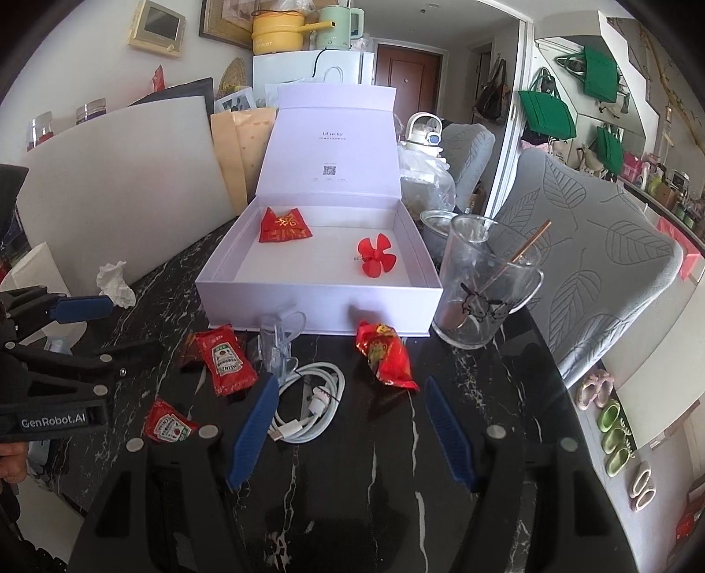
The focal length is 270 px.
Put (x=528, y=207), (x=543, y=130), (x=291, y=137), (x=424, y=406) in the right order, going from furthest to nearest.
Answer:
(x=543, y=130), (x=528, y=207), (x=291, y=137), (x=424, y=406)

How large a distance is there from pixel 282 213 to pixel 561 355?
1.665 feet

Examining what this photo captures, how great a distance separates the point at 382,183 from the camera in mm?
389

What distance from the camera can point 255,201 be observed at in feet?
1.204

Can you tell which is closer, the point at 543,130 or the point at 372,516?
the point at 372,516

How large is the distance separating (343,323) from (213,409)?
0.455 ft

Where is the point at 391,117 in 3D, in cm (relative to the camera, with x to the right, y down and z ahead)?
(7.9, -35.9, 42.7)

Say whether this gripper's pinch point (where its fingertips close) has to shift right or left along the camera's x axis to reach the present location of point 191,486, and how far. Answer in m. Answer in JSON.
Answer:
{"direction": "left", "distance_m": 0.041}

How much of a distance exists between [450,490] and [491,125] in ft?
8.365

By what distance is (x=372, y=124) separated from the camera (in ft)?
1.368

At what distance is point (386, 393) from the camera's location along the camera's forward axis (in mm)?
214

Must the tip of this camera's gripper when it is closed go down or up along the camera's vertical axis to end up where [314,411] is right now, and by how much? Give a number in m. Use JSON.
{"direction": "down", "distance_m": 0.040}

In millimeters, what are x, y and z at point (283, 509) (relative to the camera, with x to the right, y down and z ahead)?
(-45, 136, 138)

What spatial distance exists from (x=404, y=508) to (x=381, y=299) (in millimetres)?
167

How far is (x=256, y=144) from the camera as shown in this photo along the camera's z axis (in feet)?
1.345

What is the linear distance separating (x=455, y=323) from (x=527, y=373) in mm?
104

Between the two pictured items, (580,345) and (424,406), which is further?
(580,345)

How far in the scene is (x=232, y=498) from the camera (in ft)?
0.453

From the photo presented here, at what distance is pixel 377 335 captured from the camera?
213 millimetres

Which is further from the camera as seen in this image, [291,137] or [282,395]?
[291,137]

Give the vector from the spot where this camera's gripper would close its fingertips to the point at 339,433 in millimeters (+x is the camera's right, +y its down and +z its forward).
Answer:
(-10, 59, 56)

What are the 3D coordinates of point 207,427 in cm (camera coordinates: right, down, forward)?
(-4.7, 4.0, 7.3)

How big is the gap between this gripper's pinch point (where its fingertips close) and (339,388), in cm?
7.6

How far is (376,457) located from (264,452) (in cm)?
8.2

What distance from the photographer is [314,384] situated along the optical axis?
0.216 meters

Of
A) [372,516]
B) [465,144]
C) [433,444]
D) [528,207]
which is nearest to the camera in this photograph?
[372,516]

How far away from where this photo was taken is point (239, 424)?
0.078 meters
